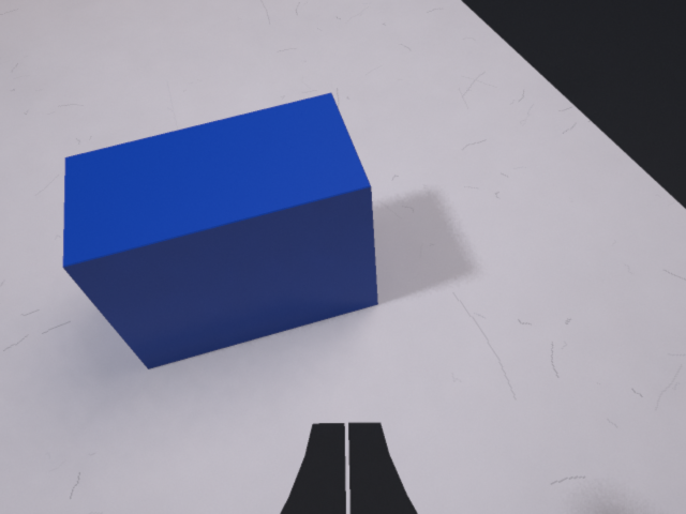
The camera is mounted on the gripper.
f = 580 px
As for the block near (223,230) and pixel (374,352), the farther away is pixel (374,352).
The range from the camera to pixel (234,164) is twenty-three centimetres.
The distance separating pixel (86,504) and the block near (223,230) is roughly fourteen centimetres.
